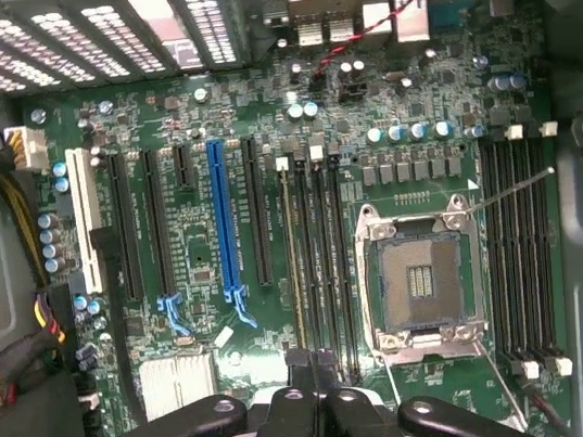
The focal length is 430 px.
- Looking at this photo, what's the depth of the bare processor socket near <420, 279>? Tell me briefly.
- 10.5 in.
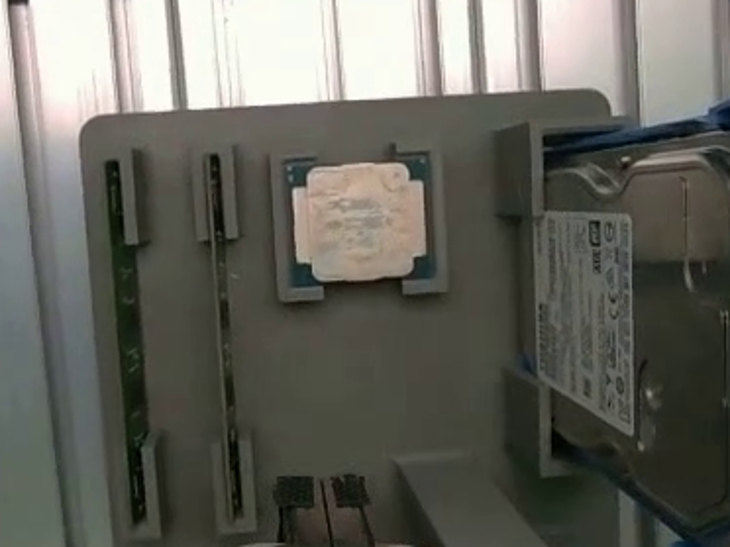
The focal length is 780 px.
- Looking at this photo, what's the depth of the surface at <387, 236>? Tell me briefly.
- 11.5 in.
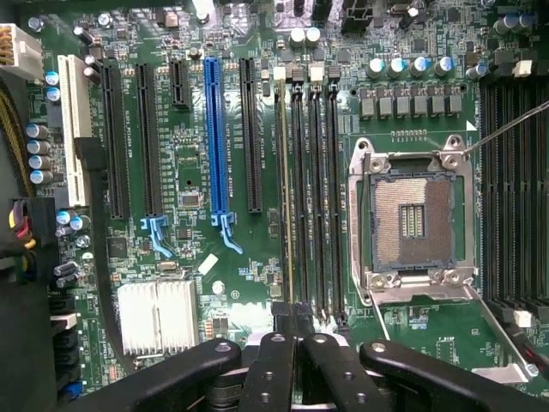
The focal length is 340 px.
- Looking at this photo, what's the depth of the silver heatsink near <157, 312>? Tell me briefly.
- 7.9 in.
